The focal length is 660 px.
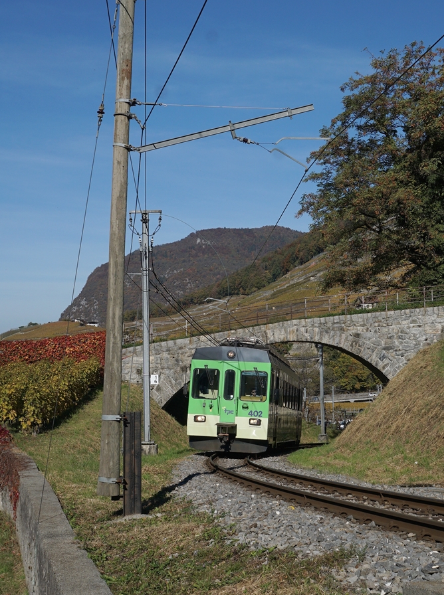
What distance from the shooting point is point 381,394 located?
2212 centimetres

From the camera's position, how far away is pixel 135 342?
3289cm

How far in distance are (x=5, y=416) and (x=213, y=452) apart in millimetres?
9520

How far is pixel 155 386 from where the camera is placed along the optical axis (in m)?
30.3

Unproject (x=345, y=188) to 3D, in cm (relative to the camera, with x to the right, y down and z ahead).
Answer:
(581, -515, 3092)

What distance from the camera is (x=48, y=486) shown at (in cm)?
970

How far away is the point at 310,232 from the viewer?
109ft

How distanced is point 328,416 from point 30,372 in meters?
57.7

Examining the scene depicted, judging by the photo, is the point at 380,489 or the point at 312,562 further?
the point at 380,489

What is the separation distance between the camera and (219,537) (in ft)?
23.9

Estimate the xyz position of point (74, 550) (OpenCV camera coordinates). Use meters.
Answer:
(-1.38, 2.36, 6.22)

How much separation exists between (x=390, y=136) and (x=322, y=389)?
13943mm

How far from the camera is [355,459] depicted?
17301 mm

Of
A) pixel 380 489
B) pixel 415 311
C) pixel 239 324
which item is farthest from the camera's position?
pixel 239 324

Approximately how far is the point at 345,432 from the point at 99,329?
19.1 metres

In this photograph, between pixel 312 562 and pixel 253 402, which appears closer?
pixel 312 562

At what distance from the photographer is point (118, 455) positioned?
8.91m

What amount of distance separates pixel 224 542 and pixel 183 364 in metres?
23.3

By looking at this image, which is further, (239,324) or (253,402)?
(239,324)

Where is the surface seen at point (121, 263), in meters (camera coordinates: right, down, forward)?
(-1.38, -0.46, 9.04)

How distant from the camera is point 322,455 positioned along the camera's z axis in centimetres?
1910

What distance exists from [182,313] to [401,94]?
16572 millimetres

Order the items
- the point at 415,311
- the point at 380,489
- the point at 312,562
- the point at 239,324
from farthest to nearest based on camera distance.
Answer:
the point at 239,324
the point at 415,311
the point at 380,489
the point at 312,562
